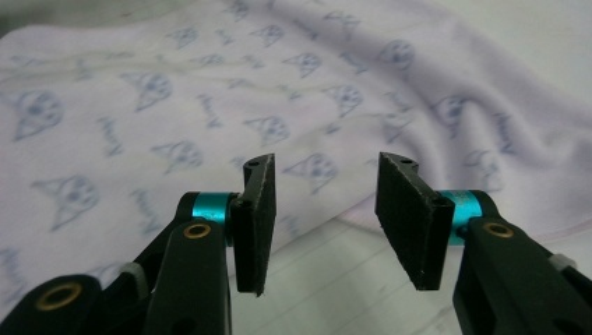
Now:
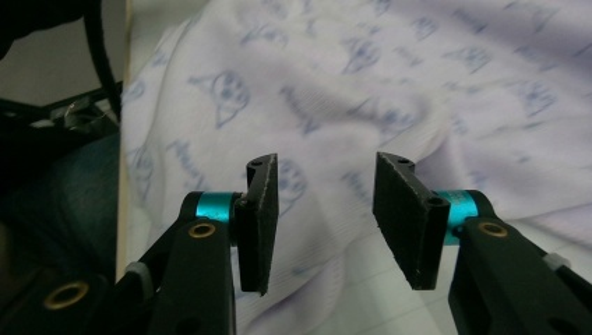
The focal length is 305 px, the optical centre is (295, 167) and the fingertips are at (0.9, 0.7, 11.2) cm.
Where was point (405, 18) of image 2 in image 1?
[258, 25]
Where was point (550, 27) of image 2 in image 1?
[355, 36]
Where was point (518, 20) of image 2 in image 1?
[335, 29]
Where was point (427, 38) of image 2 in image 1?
[273, 44]
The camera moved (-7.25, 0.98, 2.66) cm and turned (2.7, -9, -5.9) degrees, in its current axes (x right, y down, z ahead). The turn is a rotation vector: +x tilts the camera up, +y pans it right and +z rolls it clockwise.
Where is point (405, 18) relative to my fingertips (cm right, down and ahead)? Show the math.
Match in image 1: (258, 25)
Lens distortion: small
Without the rotation = (258, 25) rotated by (-2.7, 9, 5.9) degrees = (320, 42)
Shift in x = 320 - 405 = -85 px
Pixels from centre = 320 - 295 = 25 px
Depth = (focal length * move right - pixels from centre * move ahead) / shift = (305 * (-7.25) - 25 * 2.66) / (-85) = (-2211.25 - 66.5) / (-85) = -2277.75 / (-85) = 26.8 cm
Right of the camera ~ 9.8 cm
Down from the camera ~ -13.2 cm
Offset = (right, down, depth) - fingertips = (9.8, -13.2, 26.8) - (0.9, 0.7, 11.2) = (8.9, -13.9, 15.6) cm
Between the fingers? no
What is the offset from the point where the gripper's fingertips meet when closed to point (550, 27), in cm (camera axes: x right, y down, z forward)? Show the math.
Match in image 1: (355, 36)
Lens distortion: small
Without the rotation = (355, 36) rotated by (-2.7, 9, 5.9) degrees = (418, 56)
Shift in x = 418 - 550 = -132 px
Pixels from centre = 418 - 295 = 123 px
Depth = (focal length * move right - pixels from centre * move ahead) / shift = (305 * (-7.25) - 123 * 2.66) / (-132) = (-2211.25 - 327.18) / (-132) = -2538.43 / (-132) = 19.2 cm
Right of the camera ~ 16.2 cm
Down from the camera ~ -8.9 cm
Offset = (right, down, depth) - fingertips = (16.2, -8.9, 19.2) - (0.9, 0.7, 11.2) = (15.3, -9.6, 8.0) cm
Between the fingers? no
